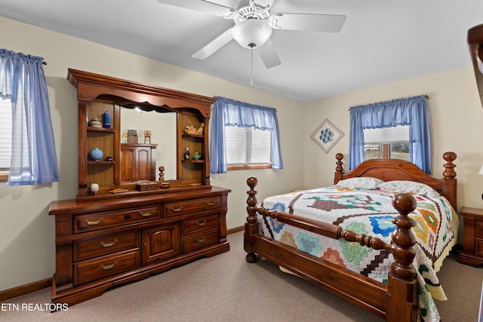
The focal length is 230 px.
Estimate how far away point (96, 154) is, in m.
2.44
